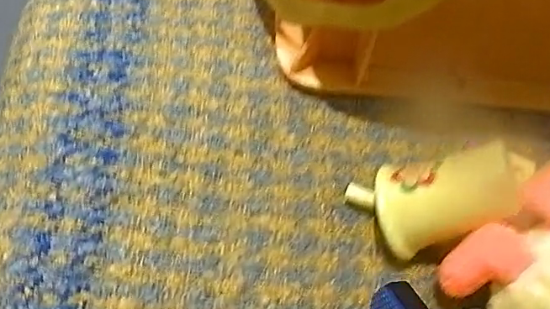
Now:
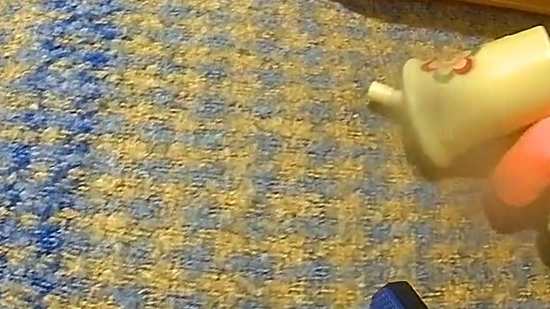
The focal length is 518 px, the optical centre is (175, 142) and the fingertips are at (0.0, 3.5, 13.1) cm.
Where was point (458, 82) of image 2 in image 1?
[421, 192]
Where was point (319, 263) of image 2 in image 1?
out of view
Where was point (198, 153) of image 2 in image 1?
[197, 245]
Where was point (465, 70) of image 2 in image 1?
[428, 181]
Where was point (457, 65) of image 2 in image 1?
[422, 176]
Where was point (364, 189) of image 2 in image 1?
[338, 278]
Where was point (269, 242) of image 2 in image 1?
out of view
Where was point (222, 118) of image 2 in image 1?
[218, 214]
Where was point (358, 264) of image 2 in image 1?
out of view
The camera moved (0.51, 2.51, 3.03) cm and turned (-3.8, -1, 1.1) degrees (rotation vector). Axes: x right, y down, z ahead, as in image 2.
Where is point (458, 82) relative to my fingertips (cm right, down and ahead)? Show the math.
Match in image 1: (421, 192)
Lens distortion: too large to triangulate
Depth ≈ 15.4 cm
Right of the camera ≈ 9.4 cm
Down from the camera ≈ -2.0 cm
From the fingertips = (right, down, depth) - fingertips = (9.4, -2.0, 15.4) - (0.0, 3.5, 13.1) = (9.4, -5.5, 2.3) cm
Is that point where the fingertips would close? no
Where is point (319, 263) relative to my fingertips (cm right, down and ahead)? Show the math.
Match in image 1: out of view, so can't triangulate
Depth ≈ 16.2 cm
Right of the camera ≈ 4.7 cm
Down from the camera ≈ 4.0 cm
From the fingertips = (right, down, depth) - fingertips = (4.7, 4.0, 16.2) - (0.0, 3.5, 13.1) = (4.7, 0.5, 3.1) cm
Is that point where the fingertips would close? no
